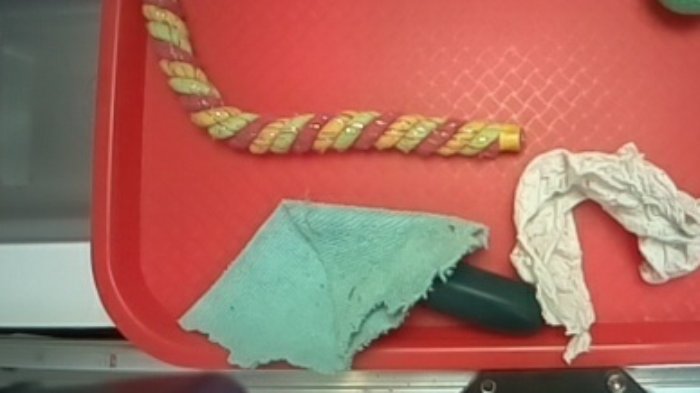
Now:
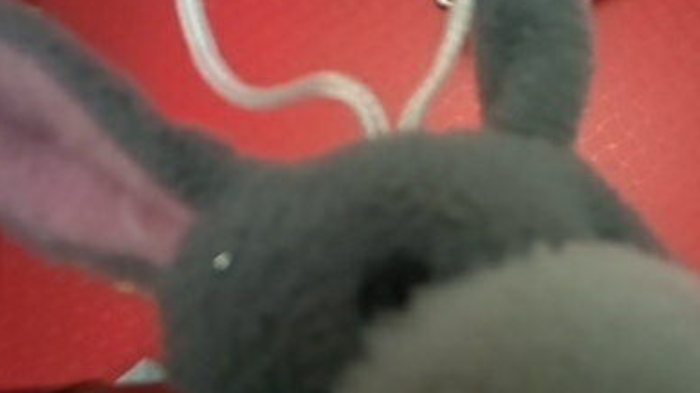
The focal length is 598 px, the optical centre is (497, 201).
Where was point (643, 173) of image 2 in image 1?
[631, 0]
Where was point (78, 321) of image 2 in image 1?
[225, 197]
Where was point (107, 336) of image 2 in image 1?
[251, 203]
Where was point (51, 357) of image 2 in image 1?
[206, 232]
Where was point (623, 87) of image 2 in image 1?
out of view
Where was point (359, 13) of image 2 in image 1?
out of view
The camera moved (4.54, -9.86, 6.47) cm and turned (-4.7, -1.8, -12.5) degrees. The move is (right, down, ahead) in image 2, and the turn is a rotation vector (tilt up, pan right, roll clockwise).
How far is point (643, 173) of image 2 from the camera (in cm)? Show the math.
In image 1: (631, 0)
Lens distortion: small
With the camera's turn undone = (631, 0) rotated by (4.7, 1.8, 12.5) degrees = (703, -20)
Shift in y = -20 - 173 = -193 px
Pixels from centre = -20 - 201 = -221 px
Depth = (focal length · move down - pixels from centre · move ahead) / shift = (598 · (-9.86) - (-221) · 6.47) / (-193) = (-5896.28 - (-1429.87)) / (-193) = -4466.41 / (-193) = 23.1 cm
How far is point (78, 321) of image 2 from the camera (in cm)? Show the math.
In image 1: (225, 197)
Lens distortion: too large to triangulate
Depth by eye ≈ 22.0 cm
